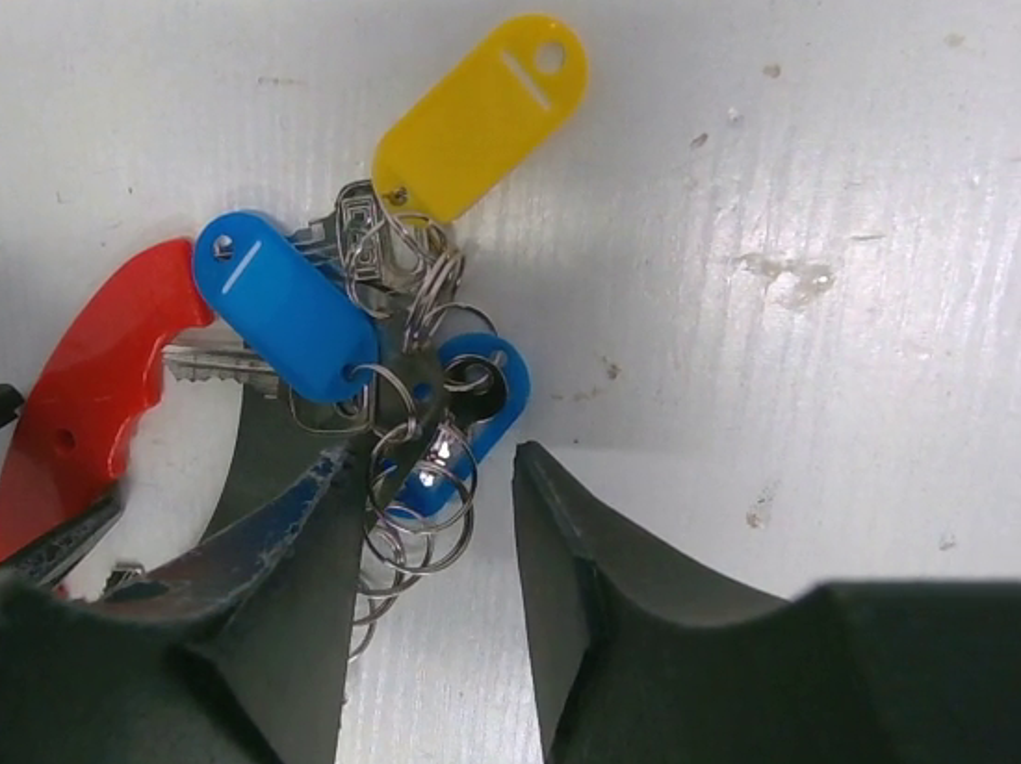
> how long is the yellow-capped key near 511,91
Maybe 4.9 cm.
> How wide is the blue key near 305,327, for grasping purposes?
That'd be about 2.2 cm.
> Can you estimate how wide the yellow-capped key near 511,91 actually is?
About 2.1 cm across.
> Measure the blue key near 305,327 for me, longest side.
I'd put the blue key near 305,327 at 4.8 cm.
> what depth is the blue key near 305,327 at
Its depth is about 14.9 cm.
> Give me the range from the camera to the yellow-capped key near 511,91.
Roughly 13.8 cm from the viewpoint.
